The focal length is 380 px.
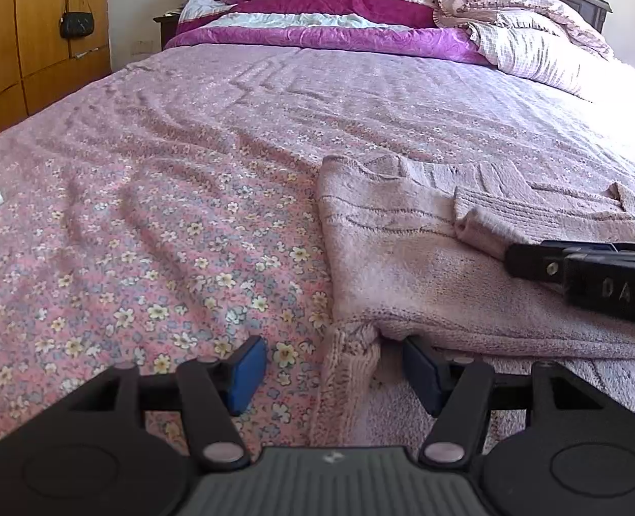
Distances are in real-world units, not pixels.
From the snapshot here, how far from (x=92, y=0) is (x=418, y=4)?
6.507 feet

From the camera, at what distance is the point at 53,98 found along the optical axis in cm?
167.5

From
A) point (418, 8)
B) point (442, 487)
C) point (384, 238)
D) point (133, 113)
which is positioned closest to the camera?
point (442, 487)

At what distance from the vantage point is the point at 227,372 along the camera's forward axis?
4.10 inches

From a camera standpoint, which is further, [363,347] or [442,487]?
[363,347]

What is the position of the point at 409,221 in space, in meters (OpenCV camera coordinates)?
(0.057, -0.023, 0.230)

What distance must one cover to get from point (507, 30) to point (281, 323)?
1.248 m

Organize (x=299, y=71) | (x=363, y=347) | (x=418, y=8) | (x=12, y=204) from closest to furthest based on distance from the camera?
(x=363, y=347) → (x=12, y=204) → (x=299, y=71) → (x=418, y=8)

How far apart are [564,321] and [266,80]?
0.653 m

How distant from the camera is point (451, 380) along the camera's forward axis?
0.317ft

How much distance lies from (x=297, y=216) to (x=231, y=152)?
0.133m

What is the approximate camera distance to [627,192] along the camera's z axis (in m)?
0.313

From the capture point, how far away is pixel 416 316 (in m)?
0.163

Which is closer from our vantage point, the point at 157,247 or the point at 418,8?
the point at 157,247

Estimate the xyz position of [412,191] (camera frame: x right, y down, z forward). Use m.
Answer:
(0.066, -0.046, 0.256)

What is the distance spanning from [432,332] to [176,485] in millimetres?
135

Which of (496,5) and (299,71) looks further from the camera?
(496,5)

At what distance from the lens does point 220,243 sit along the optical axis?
0.737ft

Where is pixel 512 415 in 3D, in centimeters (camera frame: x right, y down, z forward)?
(7.9, 6.5, 13.0)

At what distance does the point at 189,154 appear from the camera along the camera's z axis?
327mm

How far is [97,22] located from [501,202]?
266.8 cm

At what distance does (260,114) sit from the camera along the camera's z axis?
0.455m

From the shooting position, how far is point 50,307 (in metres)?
0.172
